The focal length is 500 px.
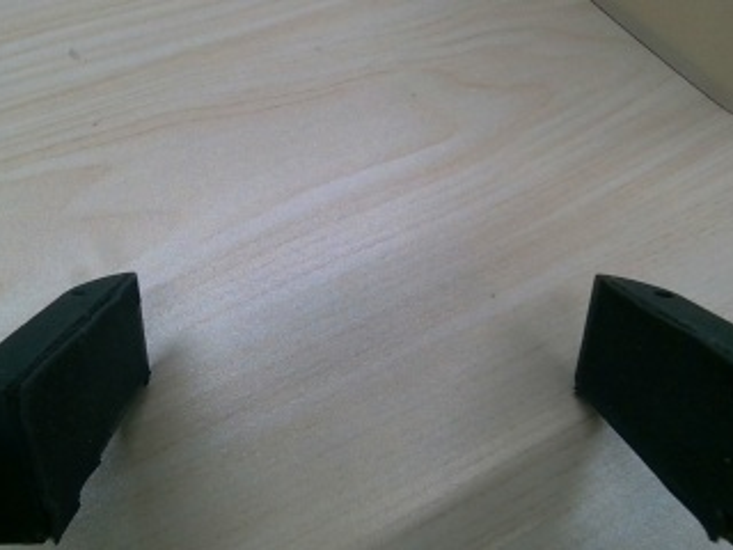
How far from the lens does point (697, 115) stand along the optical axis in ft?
0.479

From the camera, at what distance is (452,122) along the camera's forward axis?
140mm

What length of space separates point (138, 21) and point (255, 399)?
0.123 meters

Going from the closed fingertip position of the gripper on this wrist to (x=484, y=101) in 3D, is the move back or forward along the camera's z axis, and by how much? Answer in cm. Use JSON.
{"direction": "forward", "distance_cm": 3.1}

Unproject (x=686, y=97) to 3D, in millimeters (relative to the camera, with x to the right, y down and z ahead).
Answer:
(91, -51, 150)

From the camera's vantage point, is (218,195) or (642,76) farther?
(642,76)

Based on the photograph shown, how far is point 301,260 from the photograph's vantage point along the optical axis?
0.116 m

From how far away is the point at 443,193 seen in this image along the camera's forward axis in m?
0.128

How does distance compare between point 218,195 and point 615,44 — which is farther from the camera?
point 615,44

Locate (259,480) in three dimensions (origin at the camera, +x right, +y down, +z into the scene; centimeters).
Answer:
(-2.0, 3.9, 9.2)

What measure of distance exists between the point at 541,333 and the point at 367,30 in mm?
108

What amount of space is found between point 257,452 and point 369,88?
104mm

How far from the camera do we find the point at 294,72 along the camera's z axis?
145 mm

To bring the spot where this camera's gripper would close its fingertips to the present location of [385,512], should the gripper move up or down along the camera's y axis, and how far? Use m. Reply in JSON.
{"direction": "down", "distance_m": 0.036}

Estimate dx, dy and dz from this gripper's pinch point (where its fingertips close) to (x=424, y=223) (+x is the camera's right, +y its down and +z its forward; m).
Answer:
(0.015, -0.020, 0.010)

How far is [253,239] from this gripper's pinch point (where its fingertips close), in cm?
3.1

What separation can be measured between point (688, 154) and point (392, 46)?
8.7cm

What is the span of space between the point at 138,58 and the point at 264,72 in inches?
1.49

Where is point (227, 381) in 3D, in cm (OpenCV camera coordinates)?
(-2.9, 2.2, 10.1)

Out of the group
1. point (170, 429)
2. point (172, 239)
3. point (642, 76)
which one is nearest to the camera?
point (170, 429)

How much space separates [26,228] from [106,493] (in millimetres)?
69

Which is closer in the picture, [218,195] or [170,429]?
[170,429]

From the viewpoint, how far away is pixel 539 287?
4.60 inches

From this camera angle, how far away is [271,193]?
12.5 centimetres

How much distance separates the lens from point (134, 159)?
0.125 meters

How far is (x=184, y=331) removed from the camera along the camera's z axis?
105 mm

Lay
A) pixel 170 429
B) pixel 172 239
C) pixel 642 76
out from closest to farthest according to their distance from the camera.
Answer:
pixel 170 429 < pixel 172 239 < pixel 642 76
